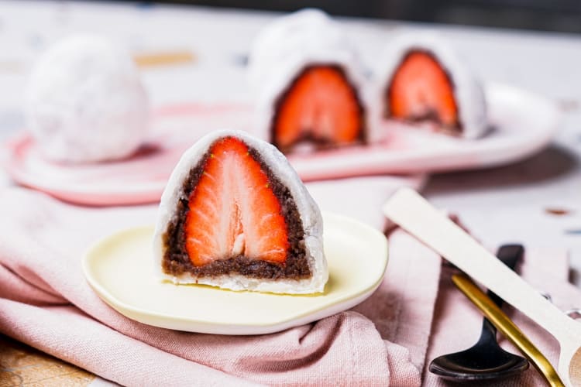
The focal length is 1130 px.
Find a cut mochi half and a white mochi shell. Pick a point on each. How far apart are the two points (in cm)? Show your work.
Cut mochi half: pixel (238, 220), depth ≈ 37.4 cm
White mochi shell: pixel (285, 179), depth ≈ 36.5 cm
Gap across the image ≈ 2.0 cm
Depth gap = 37.4 - 36.5 = 0.9 cm
Total distance = sqrt(gap across the image^2 + depth gap^2) = sqrt(2.0^2 + 0.9^2) = 2.2 cm
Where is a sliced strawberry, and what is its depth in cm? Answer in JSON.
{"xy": [235, 210], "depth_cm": 37.3}
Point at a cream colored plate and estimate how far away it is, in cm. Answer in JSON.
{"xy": [234, 308], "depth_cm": 35.9}
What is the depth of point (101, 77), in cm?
51.7
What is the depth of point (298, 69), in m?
0.54
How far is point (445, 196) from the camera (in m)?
0.52
